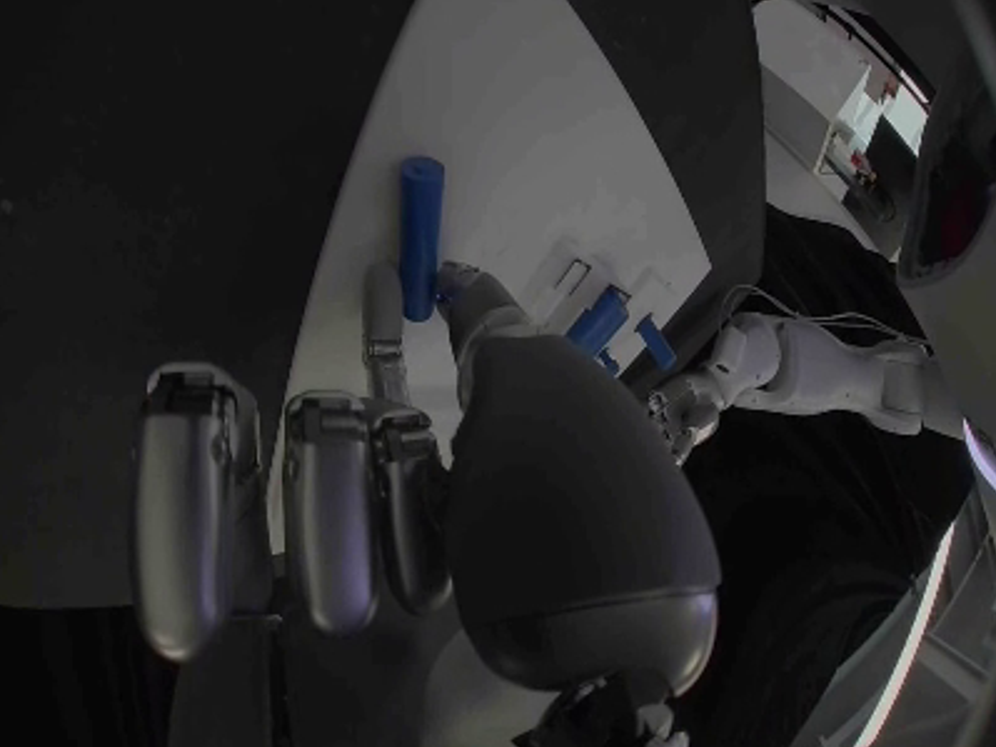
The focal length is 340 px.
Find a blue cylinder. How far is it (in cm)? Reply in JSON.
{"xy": [423, 178], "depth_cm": 9.8}
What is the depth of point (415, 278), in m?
0.127
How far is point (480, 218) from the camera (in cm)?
13.4
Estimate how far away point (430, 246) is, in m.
0.117
